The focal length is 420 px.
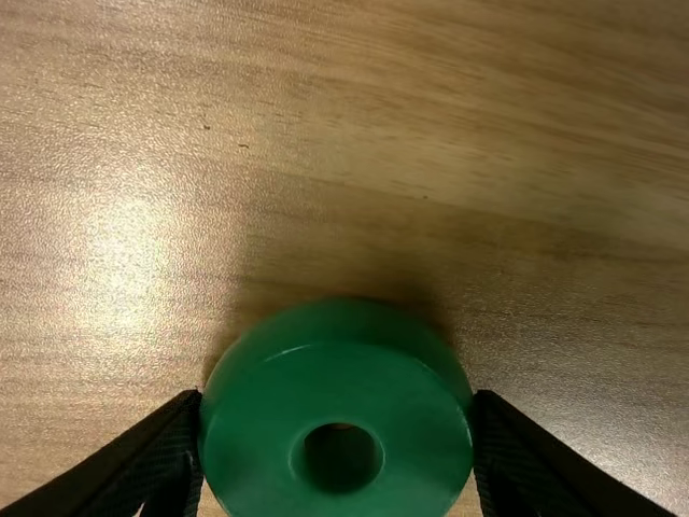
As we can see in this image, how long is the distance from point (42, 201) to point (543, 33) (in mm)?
102

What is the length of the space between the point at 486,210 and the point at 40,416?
112 millimetres

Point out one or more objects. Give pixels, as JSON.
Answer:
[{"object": "dark green ring", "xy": [270, 400]}]

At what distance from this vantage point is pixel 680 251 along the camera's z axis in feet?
0.296

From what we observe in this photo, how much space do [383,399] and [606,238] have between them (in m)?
0.059

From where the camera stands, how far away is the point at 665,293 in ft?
0.306

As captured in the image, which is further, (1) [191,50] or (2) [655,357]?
(2) [655,357]

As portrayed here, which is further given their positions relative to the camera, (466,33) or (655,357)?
(655,357)

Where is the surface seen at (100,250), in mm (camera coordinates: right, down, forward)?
(-49, -2, 86)

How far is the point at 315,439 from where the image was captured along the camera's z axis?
8.9cm

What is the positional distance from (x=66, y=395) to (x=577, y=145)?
0.125 metres

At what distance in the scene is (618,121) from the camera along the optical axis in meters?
0.081

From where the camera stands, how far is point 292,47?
0.076 metres

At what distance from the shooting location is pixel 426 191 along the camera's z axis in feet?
0.278

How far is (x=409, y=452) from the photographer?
79 millimetres

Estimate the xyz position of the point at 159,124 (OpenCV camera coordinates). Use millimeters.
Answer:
(-34, -26, 79)

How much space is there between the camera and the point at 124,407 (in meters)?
0.098
